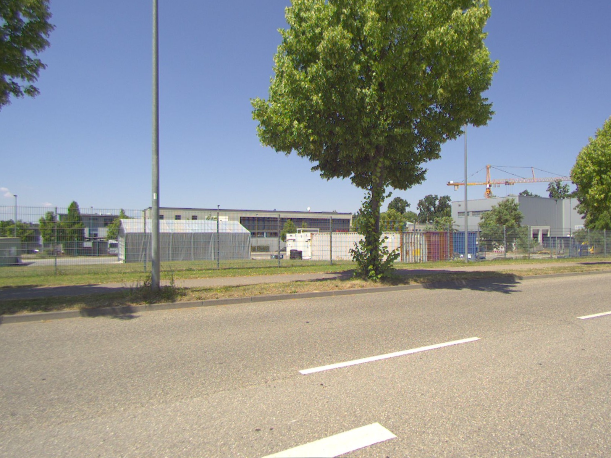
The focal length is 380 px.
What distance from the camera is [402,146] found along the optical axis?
10.9 metres

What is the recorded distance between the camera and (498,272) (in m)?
12.1

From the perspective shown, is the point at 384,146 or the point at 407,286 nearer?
the point at 407,286

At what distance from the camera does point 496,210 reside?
56.6 m

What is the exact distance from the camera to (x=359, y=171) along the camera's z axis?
11830 millimetres

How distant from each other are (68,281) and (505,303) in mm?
10622

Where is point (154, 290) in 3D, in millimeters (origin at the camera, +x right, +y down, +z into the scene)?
(-2930, 1147, 7398)

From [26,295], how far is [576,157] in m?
22.2

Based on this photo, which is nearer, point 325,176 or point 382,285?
point 382,285

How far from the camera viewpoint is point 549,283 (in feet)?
35.4

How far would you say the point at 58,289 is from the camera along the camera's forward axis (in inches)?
337

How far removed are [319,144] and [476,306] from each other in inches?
213

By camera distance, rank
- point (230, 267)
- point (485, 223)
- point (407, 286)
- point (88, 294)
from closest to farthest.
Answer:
point (88, 294)
point (407, 286)
point (230, 267)
point (485, 223)

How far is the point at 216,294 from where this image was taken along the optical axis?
7.65 m

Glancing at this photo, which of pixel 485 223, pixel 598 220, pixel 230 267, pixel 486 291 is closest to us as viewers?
pixel 486 291

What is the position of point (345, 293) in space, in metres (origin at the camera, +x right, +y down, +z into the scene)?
(0.93, 1.43, 8.63)

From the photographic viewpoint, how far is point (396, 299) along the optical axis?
7954mm

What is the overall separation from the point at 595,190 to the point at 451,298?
13.9 m

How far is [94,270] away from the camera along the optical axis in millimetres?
12098

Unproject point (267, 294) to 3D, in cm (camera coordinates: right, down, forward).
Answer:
(-82, 134, 811)

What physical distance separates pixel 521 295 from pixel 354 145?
5.29 m

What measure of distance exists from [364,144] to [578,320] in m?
5.69

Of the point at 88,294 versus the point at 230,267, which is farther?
the point at 230,267
